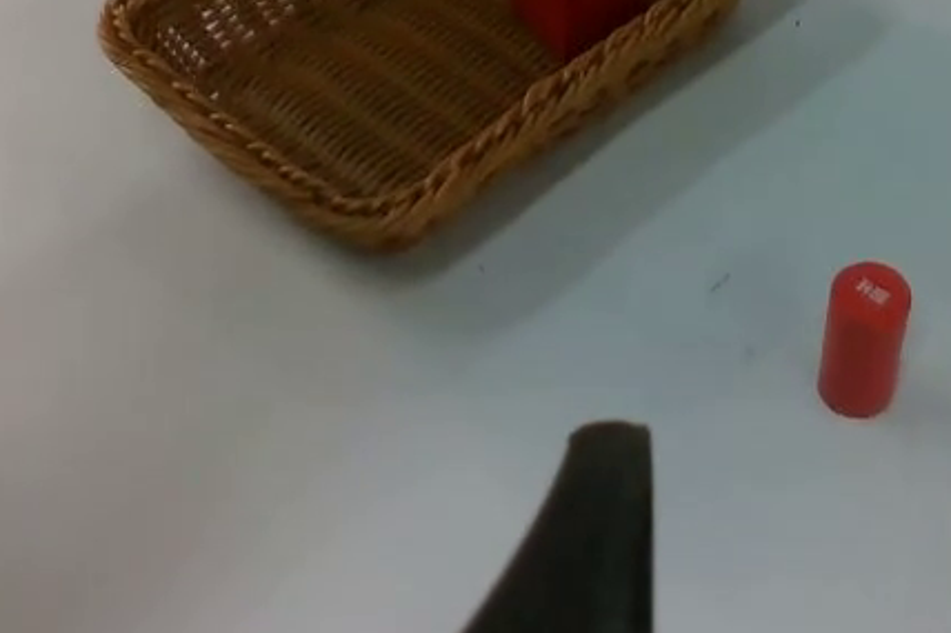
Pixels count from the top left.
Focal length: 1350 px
With a single light equally far from each, which of the red cylinder @ <865, 340> or the basket @ <363, 203> would shade a tinier patch of the surface behind it?
The red cylinder.
Would the horizontal pixel coordinate of the centre be smaller than that of the red cylinder @ <865, 340>?
Yes.
Held at the same distance in front of a wrist camera, which would block more of the view, the basket @ <363, 203> or the red cylinder @ <865, 340>?
The basket.
